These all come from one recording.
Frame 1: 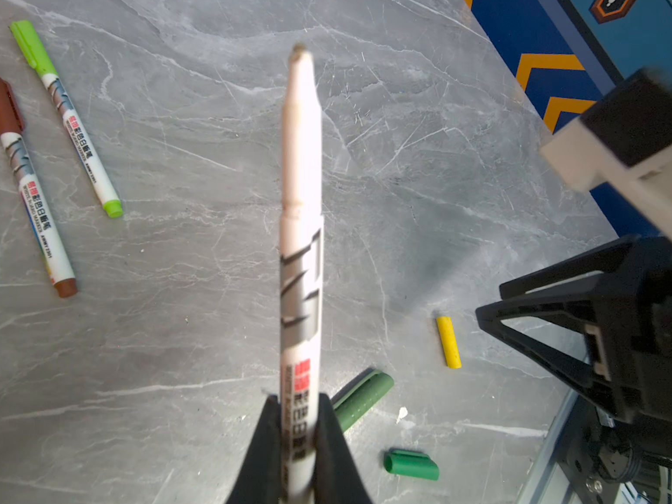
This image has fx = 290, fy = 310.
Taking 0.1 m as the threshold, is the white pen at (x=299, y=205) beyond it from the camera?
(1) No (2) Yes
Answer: 1
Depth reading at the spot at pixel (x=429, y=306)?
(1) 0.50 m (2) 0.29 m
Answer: 2
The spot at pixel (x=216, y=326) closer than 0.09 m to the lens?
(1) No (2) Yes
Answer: 1
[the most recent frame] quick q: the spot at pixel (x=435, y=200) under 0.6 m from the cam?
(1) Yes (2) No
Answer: 1
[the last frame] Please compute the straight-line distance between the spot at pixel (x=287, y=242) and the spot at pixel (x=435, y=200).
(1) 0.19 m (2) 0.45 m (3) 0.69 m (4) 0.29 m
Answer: 4
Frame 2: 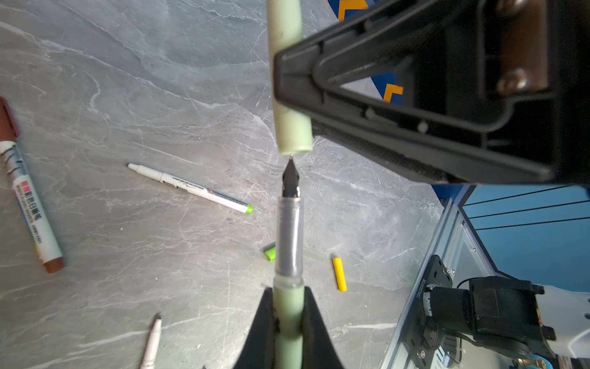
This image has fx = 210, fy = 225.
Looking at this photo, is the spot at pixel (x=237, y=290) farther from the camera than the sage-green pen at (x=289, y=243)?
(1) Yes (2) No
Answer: 1
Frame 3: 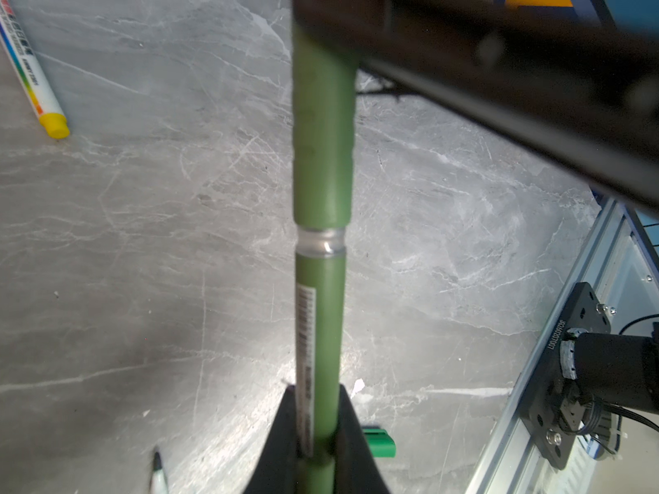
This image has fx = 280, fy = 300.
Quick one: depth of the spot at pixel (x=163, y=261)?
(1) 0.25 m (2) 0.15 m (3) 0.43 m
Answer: 2
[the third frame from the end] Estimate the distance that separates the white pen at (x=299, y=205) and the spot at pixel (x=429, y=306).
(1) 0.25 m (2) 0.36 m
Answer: 1
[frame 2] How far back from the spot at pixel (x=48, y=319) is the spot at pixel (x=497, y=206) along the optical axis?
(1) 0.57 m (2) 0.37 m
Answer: 2
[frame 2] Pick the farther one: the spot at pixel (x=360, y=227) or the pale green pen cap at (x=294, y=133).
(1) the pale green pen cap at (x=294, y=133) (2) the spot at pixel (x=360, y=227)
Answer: 2
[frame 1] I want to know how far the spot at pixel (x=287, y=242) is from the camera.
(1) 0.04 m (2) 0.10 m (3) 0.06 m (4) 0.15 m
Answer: 3
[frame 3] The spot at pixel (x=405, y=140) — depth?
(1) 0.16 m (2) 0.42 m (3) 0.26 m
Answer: 3
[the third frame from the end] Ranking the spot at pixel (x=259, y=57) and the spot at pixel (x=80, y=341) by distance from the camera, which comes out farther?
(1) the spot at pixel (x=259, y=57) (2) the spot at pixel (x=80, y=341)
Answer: 1
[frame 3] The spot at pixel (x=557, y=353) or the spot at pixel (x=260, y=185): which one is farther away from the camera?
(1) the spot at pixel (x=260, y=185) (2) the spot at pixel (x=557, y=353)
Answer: 2
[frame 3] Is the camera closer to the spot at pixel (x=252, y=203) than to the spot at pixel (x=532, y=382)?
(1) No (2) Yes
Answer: 2
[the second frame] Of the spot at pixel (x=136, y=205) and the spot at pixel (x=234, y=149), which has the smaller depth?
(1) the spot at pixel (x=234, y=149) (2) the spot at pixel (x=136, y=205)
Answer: 2
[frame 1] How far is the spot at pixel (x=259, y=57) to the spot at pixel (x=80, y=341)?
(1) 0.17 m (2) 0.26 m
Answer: 2
